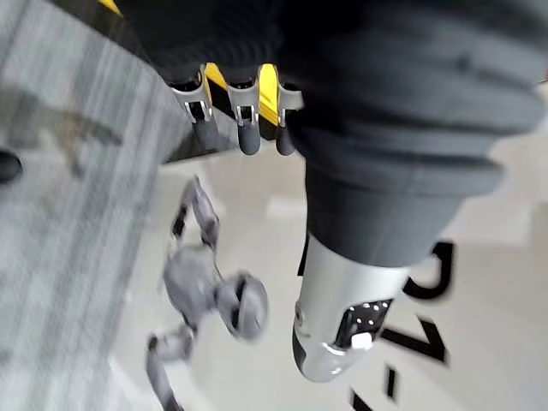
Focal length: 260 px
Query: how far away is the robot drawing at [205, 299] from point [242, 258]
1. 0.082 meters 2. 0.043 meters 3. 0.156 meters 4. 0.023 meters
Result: 1
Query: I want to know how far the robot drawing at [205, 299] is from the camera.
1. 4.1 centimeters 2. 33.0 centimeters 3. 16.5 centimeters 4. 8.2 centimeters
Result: 2
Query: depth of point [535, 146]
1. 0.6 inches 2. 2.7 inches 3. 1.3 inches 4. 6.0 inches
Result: 4
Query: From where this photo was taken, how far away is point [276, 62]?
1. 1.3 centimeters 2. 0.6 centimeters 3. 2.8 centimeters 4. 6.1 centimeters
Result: 4
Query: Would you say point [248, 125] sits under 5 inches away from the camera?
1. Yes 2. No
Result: 2
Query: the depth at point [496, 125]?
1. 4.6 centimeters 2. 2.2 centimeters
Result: 1
